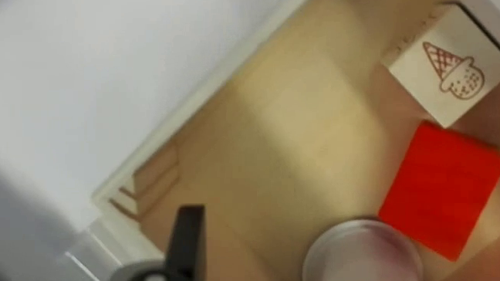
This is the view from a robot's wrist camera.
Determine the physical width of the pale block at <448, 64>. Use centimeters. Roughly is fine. 3cm
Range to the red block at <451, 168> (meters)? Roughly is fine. 0.21m
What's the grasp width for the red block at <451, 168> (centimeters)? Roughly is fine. 3cm
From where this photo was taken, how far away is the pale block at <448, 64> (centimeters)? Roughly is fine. 19cm
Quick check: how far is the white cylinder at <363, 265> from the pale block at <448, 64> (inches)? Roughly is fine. 3in
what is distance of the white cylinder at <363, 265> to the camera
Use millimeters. 211mm
